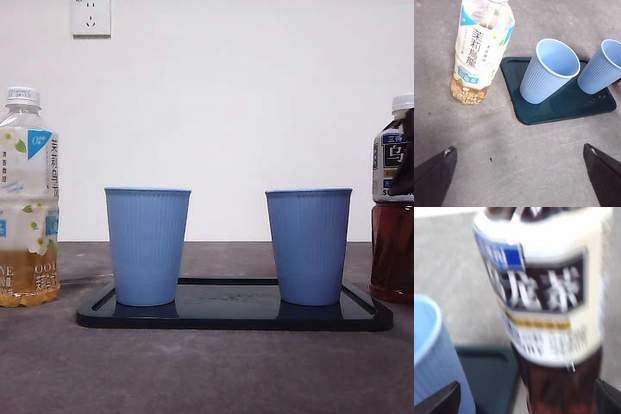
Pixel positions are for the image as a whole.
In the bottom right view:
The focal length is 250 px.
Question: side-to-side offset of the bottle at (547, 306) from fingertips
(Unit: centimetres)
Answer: 0.7 to the right

